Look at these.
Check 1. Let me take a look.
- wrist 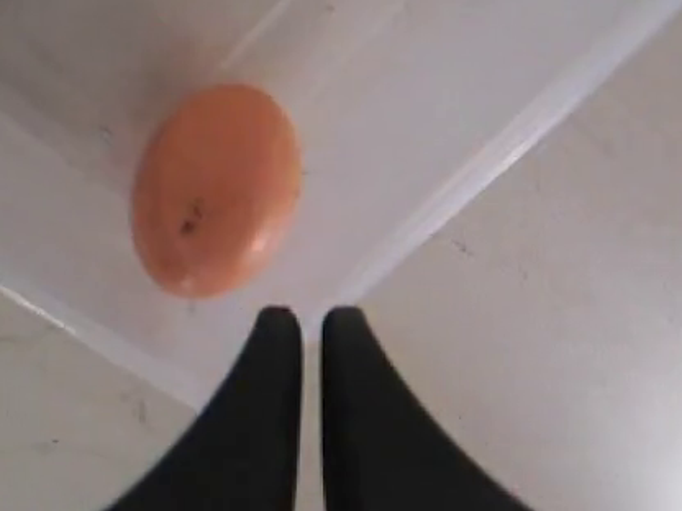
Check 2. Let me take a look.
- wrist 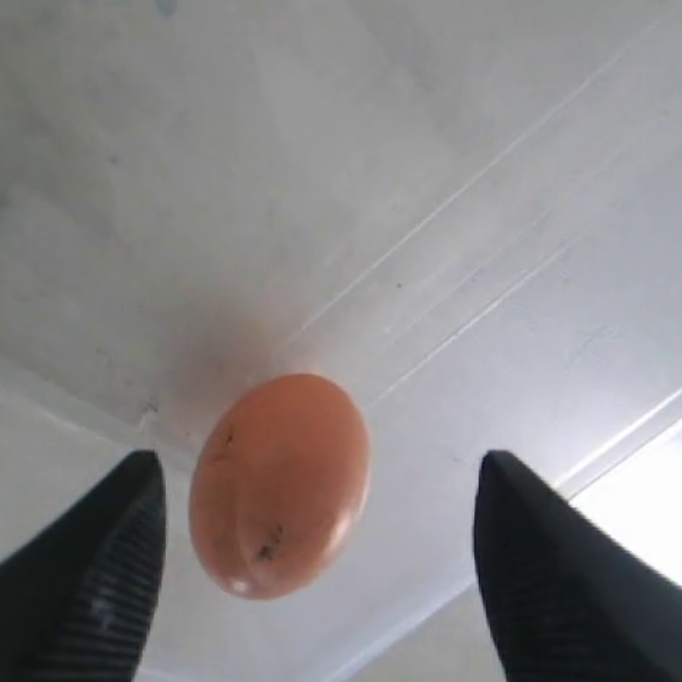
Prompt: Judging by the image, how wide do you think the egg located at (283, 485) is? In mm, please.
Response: 40 mm

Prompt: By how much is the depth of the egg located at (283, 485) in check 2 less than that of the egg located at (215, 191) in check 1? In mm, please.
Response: 37 mm

